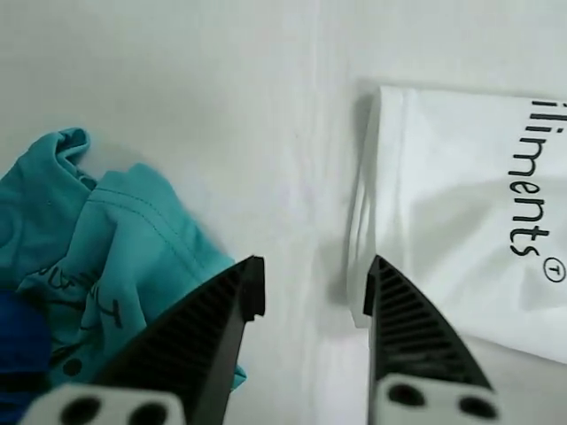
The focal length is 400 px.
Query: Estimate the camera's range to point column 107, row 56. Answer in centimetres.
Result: 21.0
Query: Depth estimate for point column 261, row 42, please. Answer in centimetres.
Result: 20.3
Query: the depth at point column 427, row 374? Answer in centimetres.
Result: 8.1
